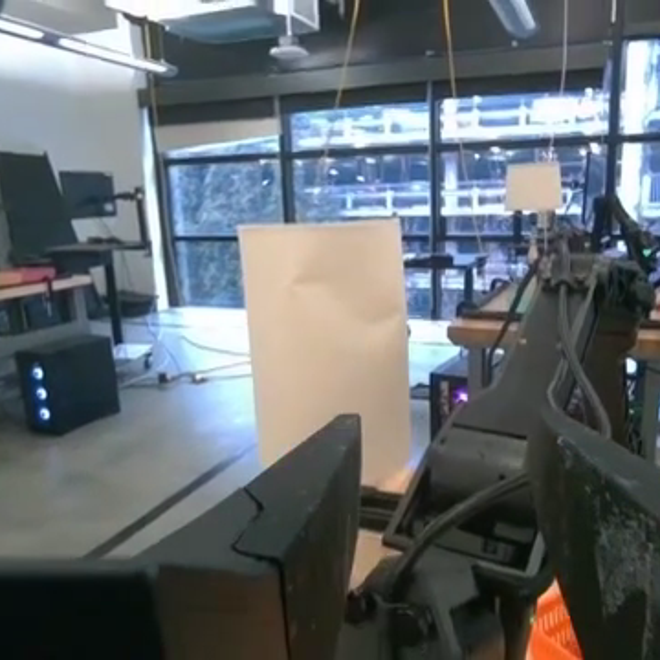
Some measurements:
- distance from fingertips to the tall white cylinder @ x=325, y=340: 43.3 centimeters
